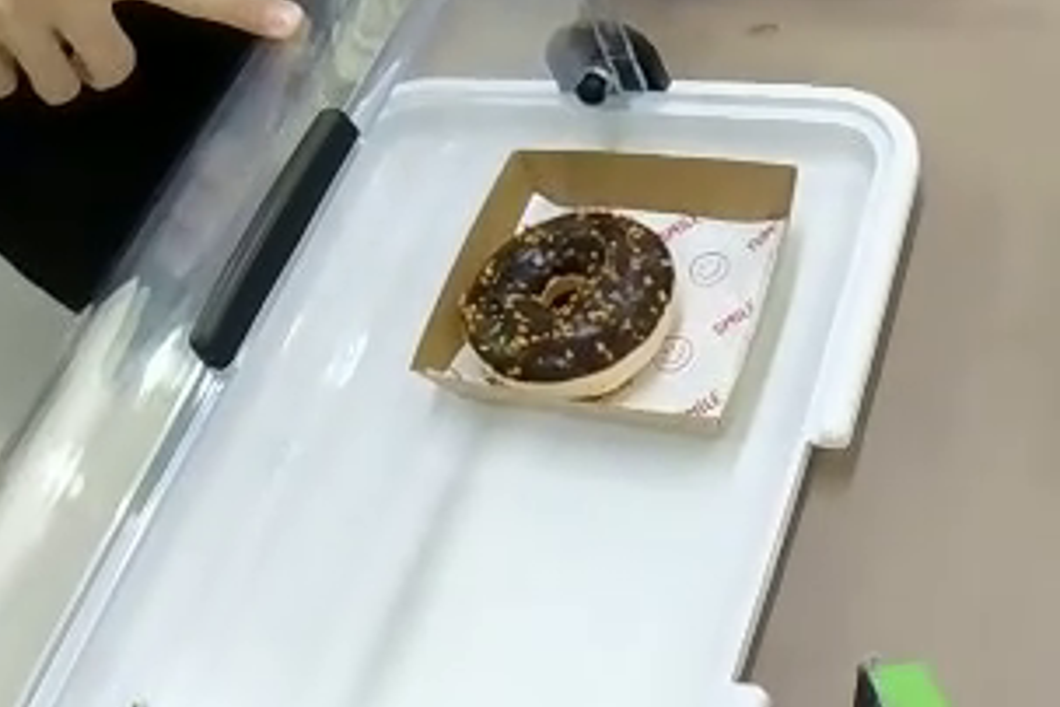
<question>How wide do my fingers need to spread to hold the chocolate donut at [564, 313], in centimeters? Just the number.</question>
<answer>9.5</answer>
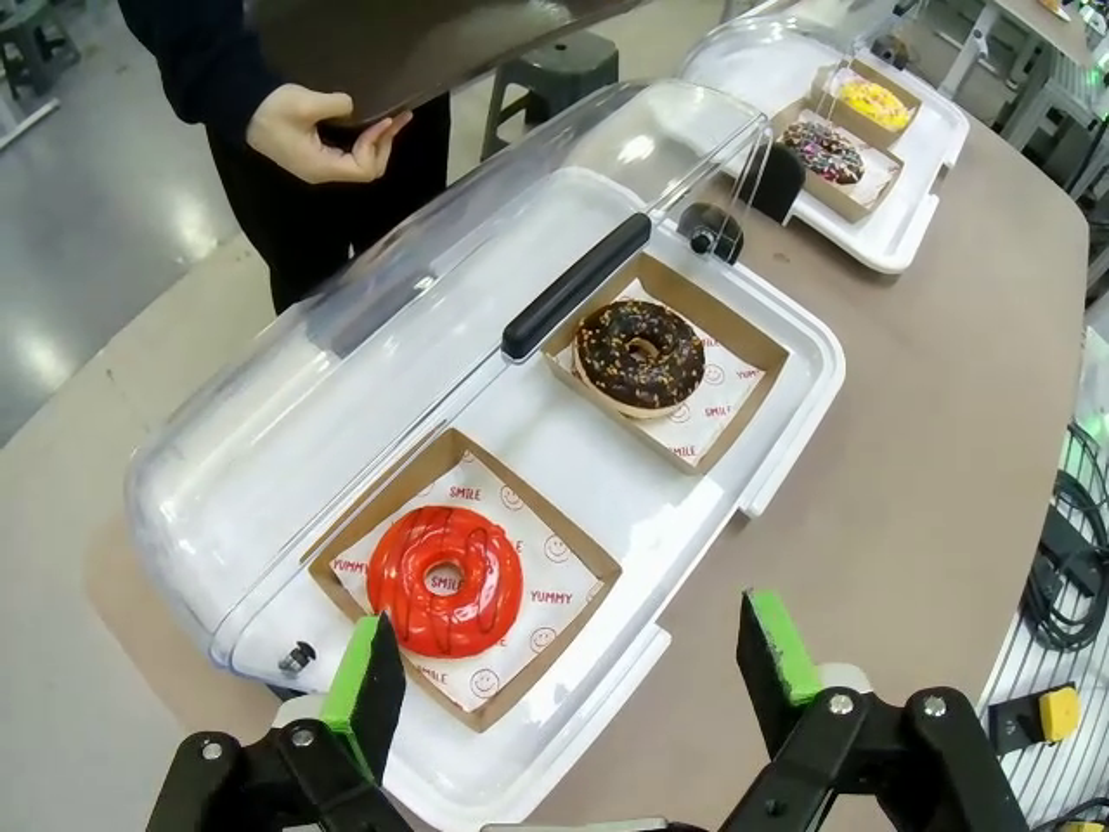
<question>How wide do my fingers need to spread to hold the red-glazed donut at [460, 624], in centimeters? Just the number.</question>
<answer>9.2</answer>
